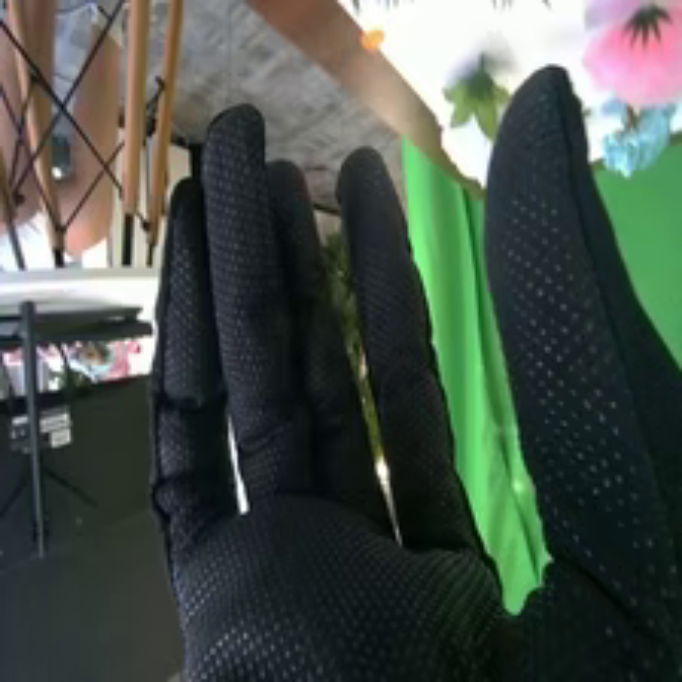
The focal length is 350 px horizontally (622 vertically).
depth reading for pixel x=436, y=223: 1.40 m.
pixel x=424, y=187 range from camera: 1.41 m.
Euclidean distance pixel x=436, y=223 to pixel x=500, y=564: 0.79 m.
